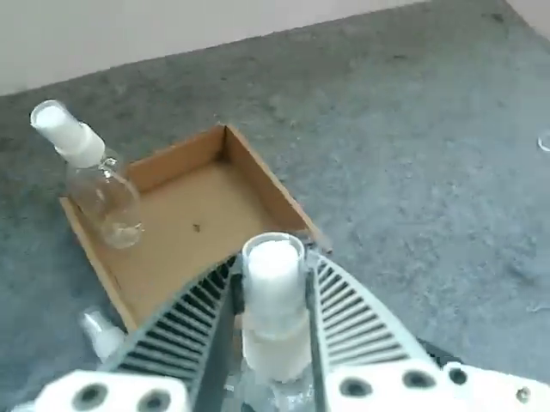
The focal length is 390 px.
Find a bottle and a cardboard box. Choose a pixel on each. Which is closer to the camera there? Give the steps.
Bottle: at (106, 196), depth ≈ 27.5 cm
Cardboard box: at (210, 195), depth ≈ 35.3 cm
Depths: 27.5 < 35.3
Closer: bottle
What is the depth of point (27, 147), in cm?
36.9
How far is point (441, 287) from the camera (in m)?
0.324
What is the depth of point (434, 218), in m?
0.356
